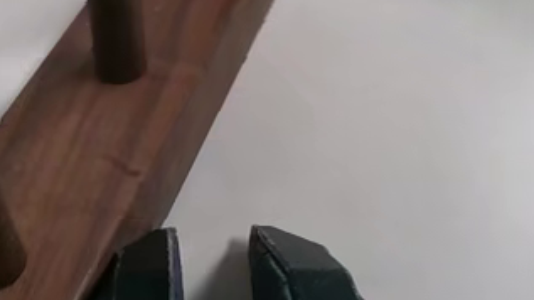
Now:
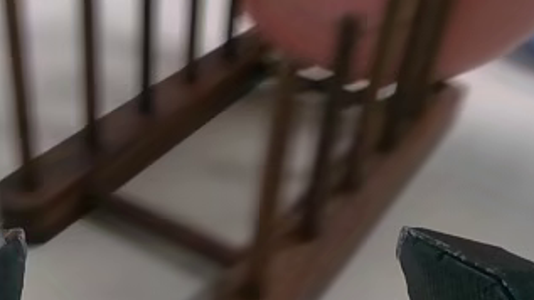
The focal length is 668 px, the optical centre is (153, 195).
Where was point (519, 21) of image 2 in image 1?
out of view
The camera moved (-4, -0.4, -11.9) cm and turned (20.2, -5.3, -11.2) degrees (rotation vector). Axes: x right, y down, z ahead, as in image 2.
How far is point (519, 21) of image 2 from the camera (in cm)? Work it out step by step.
In image 1: out of view, so can't triangulate
Estimated depth ≈ 27.4 cm
